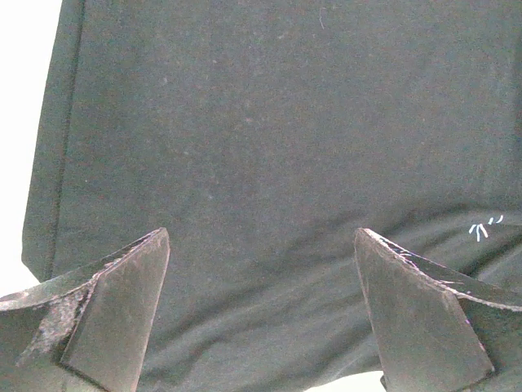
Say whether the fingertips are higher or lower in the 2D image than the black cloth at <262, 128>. The fingertips are lower in the 2D image.
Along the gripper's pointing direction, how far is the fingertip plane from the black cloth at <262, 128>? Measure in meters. Still 0.117 meters.
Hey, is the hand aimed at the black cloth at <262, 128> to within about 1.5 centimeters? No
